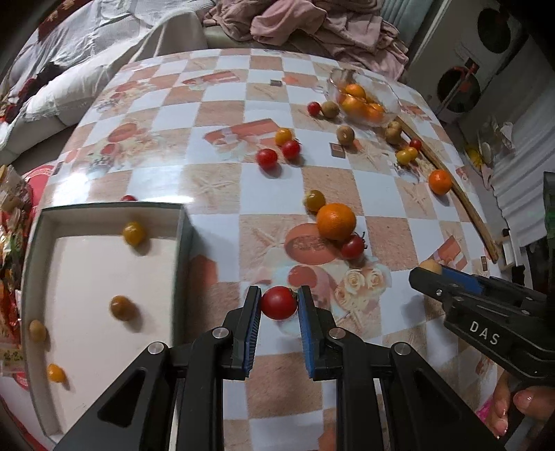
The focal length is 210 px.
Query: Would a leftward swipe starting at the red cherry tomato located at (278, 304), as seen by the camera, head toward the small orange fruit located at (440, 182)?
Result: No.
Query: If a torch held at the camera lights two identical objects, which ends up lit more weakly, the red cherry tomato located at (278, 304) or the small orange fruit located at (440, 182)?
Result: The small orange fruit.
Query: Turn the picture a quarter turn clockwise: would the small orange fruit located at (440, 182) be above or below the red cherry tomato located at (278, 304)?
Result: Below.
Query: If someone said the small orange fruit located at (440, 182) is farther from the camera than the red cherry tomato located at (278, 304), would they be right or wrong?
Result: Right.
